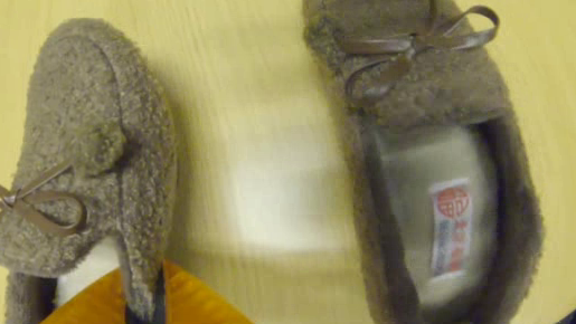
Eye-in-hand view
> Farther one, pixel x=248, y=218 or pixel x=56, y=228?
Between pixel x=248, y=218 and pixel x=56, y=228, the greater distance from the camera belongs to pixel x=248, y=218.
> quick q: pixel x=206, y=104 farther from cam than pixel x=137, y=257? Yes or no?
Yes.
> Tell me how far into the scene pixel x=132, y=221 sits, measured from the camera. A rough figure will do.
Measured from the camera, pixel x=132, y=221 is 106 millimetres away.
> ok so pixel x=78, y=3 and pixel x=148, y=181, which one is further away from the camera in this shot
For pixel x=78, y=3 versus pixel x=148, y=181, the deeper object is pixel x=78, y=3.
